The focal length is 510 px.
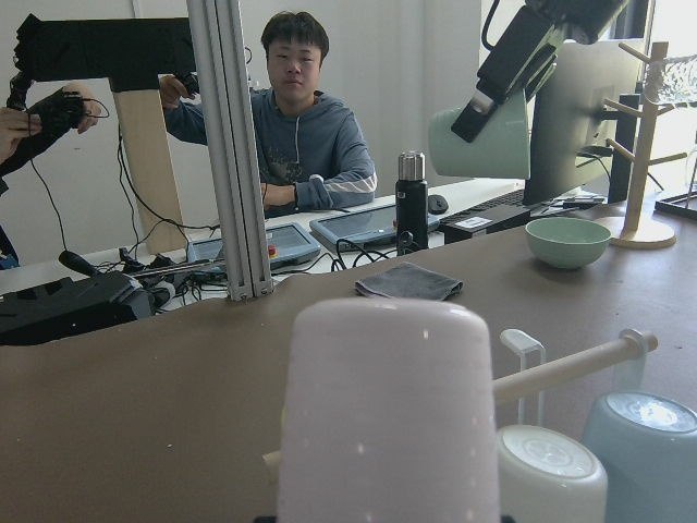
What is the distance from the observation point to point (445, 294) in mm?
748

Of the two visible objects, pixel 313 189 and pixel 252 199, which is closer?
pixel 252 199

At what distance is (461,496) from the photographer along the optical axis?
10.1 centimetres

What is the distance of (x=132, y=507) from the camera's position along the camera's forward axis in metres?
0.429

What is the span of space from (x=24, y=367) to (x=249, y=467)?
36.8 centimetres

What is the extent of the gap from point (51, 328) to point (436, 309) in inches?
30.06

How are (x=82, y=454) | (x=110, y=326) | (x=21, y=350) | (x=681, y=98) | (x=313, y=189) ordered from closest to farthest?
(x=82, y=454)
(x=21, y=350)
(x=110, y=326)
(x=681, y=98)
(x=313, y=189)

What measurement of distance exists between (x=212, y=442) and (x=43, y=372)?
0.282 meters

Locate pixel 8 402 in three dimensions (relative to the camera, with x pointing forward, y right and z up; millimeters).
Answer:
(572, -387, -157)

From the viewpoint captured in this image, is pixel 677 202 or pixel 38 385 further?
pixel 677 202

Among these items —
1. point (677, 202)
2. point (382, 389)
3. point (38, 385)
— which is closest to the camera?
point (382, 389)

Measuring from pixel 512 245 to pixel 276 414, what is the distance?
0.593 m

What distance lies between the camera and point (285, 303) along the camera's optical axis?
766 millimetres

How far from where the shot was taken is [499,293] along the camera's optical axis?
76.1cm

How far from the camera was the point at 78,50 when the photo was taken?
1.092 metres

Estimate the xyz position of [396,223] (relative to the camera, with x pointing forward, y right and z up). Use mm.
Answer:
(1130, 107, 91)

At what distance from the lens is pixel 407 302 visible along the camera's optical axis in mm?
113

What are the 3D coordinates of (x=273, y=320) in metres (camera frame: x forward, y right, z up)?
(0.718, -0.106, -0.080)

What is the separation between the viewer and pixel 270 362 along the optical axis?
0.622 metres

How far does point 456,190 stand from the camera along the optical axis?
5.429 ft

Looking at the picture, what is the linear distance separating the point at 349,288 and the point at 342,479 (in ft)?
2.314

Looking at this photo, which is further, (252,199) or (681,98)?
(681,98)

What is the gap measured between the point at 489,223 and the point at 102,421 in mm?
901
